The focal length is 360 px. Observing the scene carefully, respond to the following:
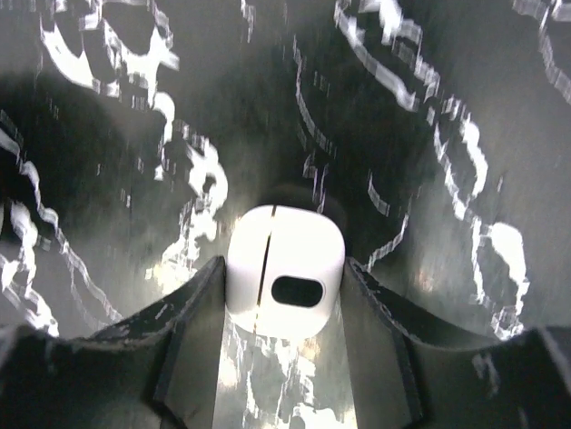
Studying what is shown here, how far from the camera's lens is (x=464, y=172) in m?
0.133

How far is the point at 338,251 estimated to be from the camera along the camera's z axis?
132mm

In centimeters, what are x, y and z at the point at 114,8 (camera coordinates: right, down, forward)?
(-6.6, -8.0, 13.7)

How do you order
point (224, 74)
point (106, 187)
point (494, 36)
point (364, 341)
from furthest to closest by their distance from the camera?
point (106, 187)
point (224, 74)
point (494, 36)
point (364, 341)

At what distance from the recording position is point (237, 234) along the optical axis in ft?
0.440

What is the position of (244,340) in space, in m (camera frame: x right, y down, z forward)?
(-0.020, 0.063, 0.177)

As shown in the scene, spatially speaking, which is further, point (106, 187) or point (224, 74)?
point (106, 187)

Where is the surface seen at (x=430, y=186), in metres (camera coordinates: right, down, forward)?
(0.056, -0.011, 0.137)

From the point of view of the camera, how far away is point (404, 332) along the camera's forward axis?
7.1 centimetres

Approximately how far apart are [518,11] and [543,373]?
0.125m

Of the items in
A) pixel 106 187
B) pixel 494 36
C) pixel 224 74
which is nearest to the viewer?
pixel 494 36

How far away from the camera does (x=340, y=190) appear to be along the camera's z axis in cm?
14.4

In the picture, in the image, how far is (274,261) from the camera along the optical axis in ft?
0.420

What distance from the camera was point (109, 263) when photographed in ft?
0.582

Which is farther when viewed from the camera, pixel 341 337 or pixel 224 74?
pixel 341 337

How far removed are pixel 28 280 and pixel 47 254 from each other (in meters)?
0.023

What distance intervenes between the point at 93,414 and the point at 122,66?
13.5cm

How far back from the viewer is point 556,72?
11.7 centimetres

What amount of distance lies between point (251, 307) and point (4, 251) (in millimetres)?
148

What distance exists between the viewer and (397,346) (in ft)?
0.214
